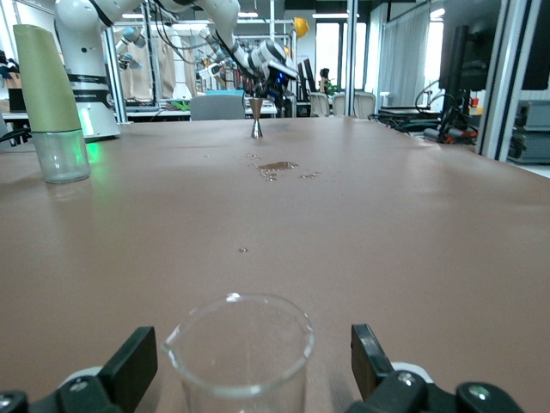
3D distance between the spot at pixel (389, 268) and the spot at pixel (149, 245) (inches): 9
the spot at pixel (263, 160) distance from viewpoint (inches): 28
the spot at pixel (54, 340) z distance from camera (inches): 8
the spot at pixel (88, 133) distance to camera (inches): 40
